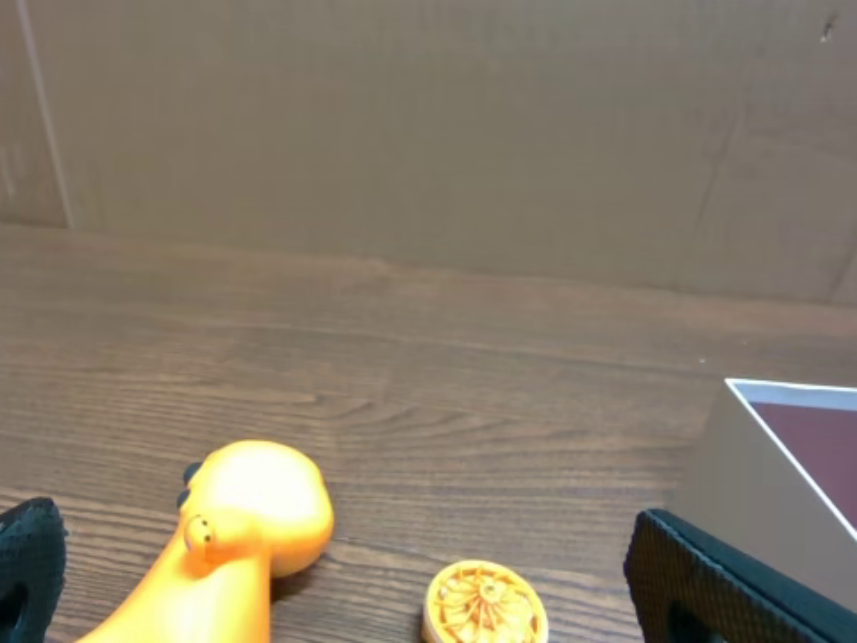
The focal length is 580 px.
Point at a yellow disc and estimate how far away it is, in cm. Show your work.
Pixel: (481, 601)
Endpoints: (425, 601), (540, 601)
Size in the image = 540 - 425 = 115 px
Physical size: about 4.9 cm
Distance from the camera = focal length * physical size / size in the image = 580 * 4.9 / 115 = 24.7 cm
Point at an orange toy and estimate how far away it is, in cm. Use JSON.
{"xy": [250, 536], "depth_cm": 22.4}
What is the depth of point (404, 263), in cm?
61.8
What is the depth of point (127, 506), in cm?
31.6
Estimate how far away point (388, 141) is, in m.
0.56
